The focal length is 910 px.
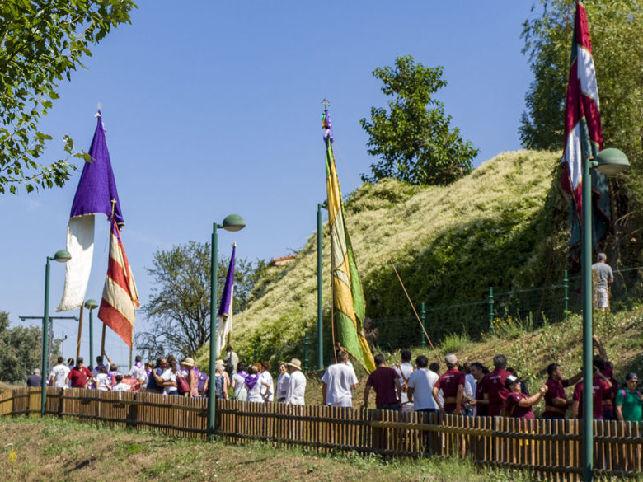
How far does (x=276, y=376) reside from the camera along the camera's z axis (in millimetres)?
32402

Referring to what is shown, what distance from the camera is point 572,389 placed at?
18.7 m

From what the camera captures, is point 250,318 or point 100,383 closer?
point 100,383

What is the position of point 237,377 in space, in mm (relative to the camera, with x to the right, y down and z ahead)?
(-1738, 2849, 18996)

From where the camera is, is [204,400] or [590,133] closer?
[590,133]

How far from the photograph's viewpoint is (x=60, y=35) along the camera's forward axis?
34.7ft

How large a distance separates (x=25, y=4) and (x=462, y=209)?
1044 inches

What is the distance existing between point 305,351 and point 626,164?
2199 centimetres

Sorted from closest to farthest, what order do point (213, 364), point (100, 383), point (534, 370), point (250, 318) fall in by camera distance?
point (213, 364)
point (534, 370)
point (100, 383)
point (250, 318)

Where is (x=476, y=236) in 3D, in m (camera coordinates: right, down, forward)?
(5.33, -0.14, 30.94)

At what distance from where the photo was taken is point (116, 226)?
24.8 m

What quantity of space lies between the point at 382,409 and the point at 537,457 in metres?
3.41

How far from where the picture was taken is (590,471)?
10509 mm

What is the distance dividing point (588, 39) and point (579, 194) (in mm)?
2319

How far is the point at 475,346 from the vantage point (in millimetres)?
24043

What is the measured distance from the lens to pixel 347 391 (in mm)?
15459

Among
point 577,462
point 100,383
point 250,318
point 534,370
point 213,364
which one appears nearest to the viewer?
point 577,462

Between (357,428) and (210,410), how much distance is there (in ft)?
13.1

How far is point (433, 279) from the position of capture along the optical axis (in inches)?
1195

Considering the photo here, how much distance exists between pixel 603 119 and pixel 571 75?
1427cm

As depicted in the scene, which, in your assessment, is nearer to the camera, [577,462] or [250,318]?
[577,462]

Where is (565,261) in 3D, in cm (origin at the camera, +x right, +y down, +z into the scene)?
(715, 61, 2637)

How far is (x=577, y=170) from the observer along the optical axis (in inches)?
502
